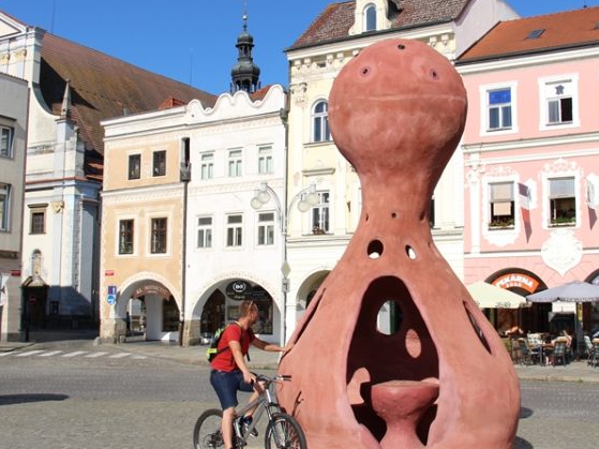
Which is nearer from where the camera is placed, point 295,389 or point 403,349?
point 295,389

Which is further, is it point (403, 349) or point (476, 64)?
point (476, 64)

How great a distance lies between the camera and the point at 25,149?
136ft

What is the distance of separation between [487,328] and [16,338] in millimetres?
33434

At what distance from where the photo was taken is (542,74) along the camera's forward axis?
3163 centimetres

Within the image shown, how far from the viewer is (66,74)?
56.6 meters

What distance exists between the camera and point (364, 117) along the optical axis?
33.3 ft

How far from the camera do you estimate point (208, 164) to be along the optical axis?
39349mm

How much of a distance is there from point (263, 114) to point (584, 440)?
91.5ft

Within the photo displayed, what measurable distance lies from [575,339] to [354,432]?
79.8ft

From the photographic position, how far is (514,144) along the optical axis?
3180cm

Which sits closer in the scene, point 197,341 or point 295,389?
point 295,389

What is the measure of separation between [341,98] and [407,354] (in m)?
3.34

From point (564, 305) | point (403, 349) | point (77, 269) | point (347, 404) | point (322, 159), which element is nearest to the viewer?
point (347, 404)

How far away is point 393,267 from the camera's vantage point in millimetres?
9580

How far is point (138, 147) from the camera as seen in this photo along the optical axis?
4161cm

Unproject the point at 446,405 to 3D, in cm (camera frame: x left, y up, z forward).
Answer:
(-145, -179, 882)

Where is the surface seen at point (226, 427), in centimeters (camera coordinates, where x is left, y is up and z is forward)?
(73, -202, 891)

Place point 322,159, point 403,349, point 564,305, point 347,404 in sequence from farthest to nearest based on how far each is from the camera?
point 322,159, point 564,305, point 403,349, point 347,404

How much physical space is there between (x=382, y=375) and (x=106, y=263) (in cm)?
3201

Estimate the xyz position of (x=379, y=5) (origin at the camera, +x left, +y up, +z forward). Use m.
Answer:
(-3.25, 8.82, 36.21)

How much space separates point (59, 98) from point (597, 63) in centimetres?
3473

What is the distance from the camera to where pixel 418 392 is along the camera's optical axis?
31.6 ft
